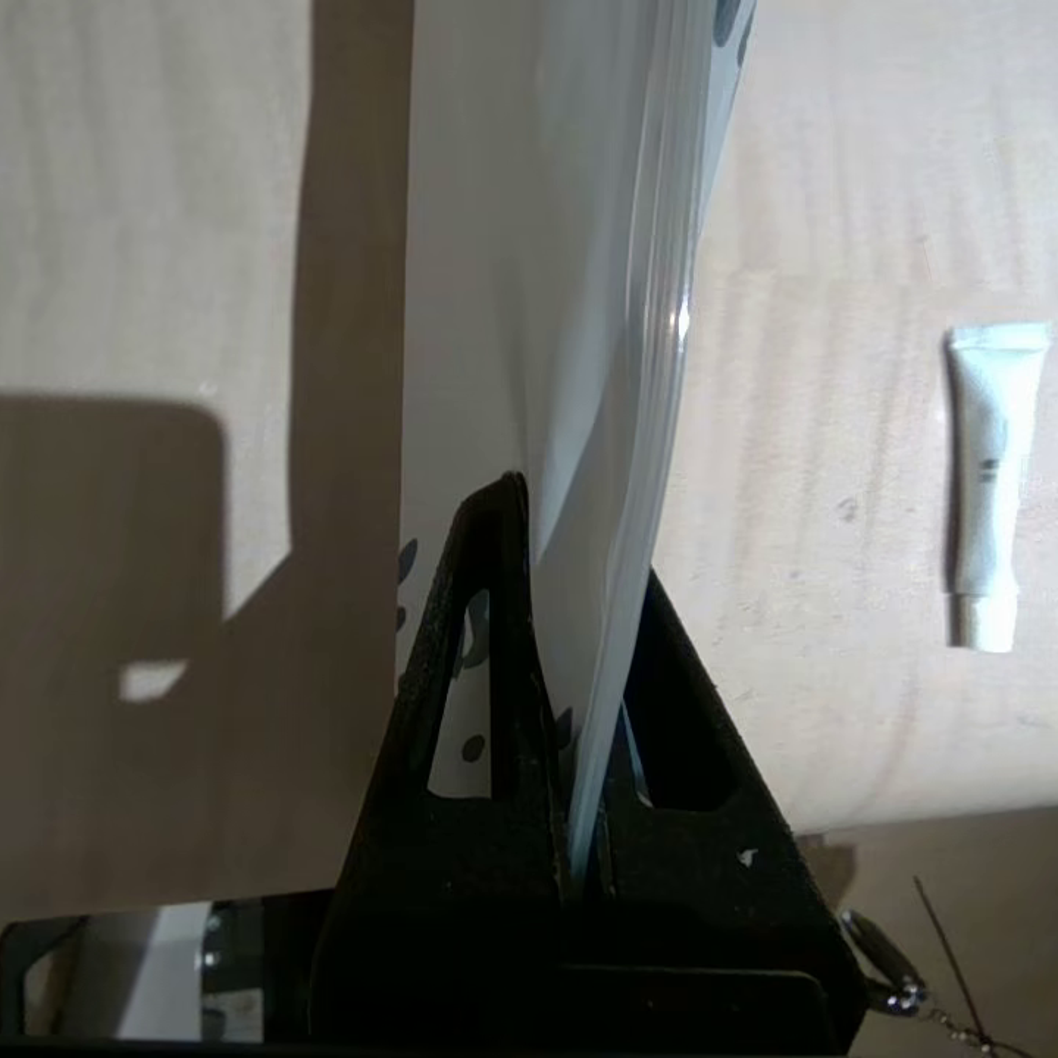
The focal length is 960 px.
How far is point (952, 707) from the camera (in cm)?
22.0
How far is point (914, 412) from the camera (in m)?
0.21
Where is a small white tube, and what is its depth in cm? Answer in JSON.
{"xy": [991, 487], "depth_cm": 21.2}
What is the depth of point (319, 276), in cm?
17.2
